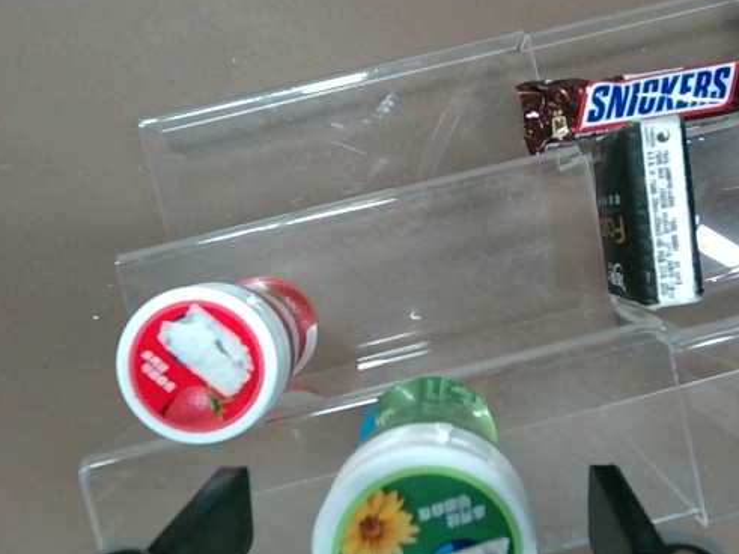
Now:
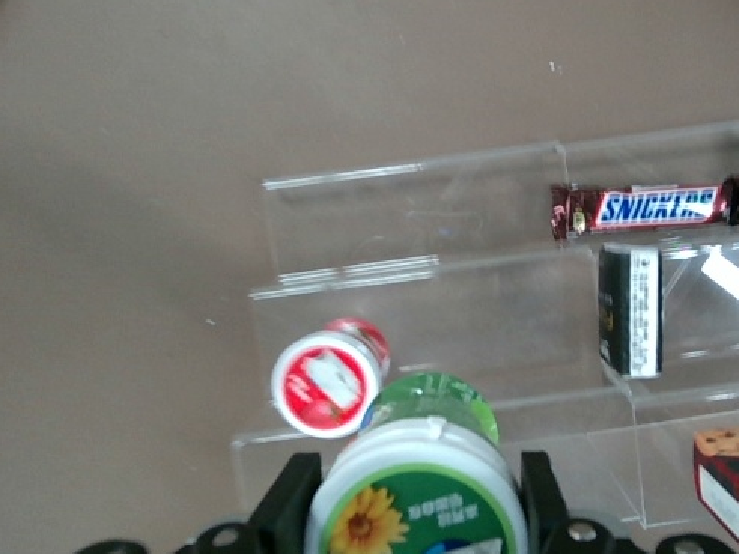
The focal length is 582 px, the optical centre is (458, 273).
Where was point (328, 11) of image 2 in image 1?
out of view
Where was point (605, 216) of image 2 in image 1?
[593, 114]
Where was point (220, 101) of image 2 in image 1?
[72, 23]
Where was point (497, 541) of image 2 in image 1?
moved
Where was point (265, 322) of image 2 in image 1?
hidden
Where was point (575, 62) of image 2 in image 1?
out of view
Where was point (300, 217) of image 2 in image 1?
[195, 165]
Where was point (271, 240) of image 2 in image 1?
[161, 199]
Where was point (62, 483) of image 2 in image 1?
out of view
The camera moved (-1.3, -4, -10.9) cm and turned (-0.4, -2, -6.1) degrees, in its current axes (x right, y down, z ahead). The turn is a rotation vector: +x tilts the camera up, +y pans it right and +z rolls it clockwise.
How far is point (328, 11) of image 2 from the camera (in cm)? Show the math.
Match in image 1: out of view, so can't triangulate
Estimated depth ≈ 46.2 cm
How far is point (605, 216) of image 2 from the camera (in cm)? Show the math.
Match in image 1: (593, 114)
Lens distortion: small
Corrected for the turn = (593, 114) rotated by (0.4, 2, 6.1) degrees = (631, 125)
Shift in y = 125 − 216 = -91 px
Pixels from centre = 125 − 273 = -148 px
Depth = (focal length × move down − pixels from centre × move ahead) ÷ shift = (582 × (-4) − (-148) × (-10.9)) ÷ (-91) = (-2328 − 1613.2) ÷ (-91) = -3941.2 ÷ (-91) = 43.3 cm
